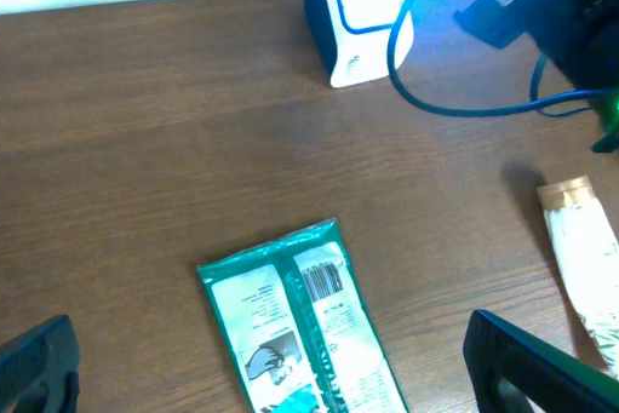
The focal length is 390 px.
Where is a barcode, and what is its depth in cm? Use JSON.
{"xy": [322, 277], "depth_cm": 36.9}
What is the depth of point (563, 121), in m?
0.494
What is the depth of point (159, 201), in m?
0.376
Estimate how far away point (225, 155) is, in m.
0.400
